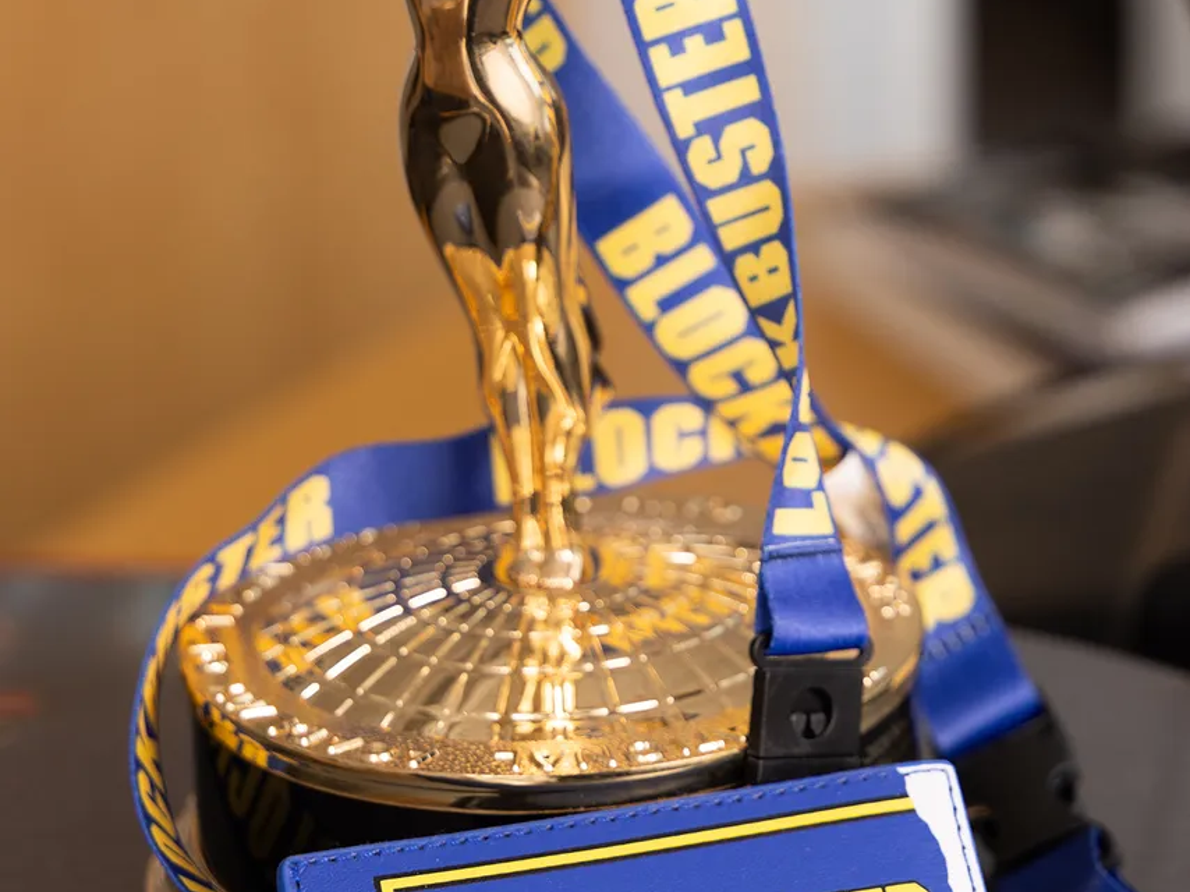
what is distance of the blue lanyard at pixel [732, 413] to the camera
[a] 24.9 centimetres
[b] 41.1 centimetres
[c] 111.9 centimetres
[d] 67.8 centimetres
[d]

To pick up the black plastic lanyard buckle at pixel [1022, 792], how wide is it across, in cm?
2.5 centimetres

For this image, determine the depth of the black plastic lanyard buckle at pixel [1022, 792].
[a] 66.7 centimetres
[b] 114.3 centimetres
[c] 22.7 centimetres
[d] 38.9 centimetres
[a]

